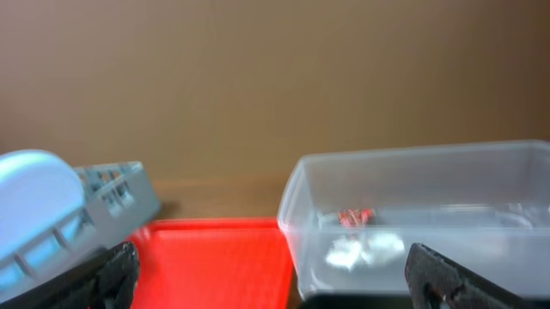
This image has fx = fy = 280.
Query: Say whether the arm needs to shift left or right to align with the red tray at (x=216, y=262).
Result: left
Query: Along the gripper's forward direction, how far do the fingertips have left to the red tray (centimetres)? Just the number.
Result: 22.4
Query: Quick one: in the hand's frame, is the red tray up or down from the tool line, and how far (centimetres)? Just the number. Use signs: + is up.
Result: -23.4
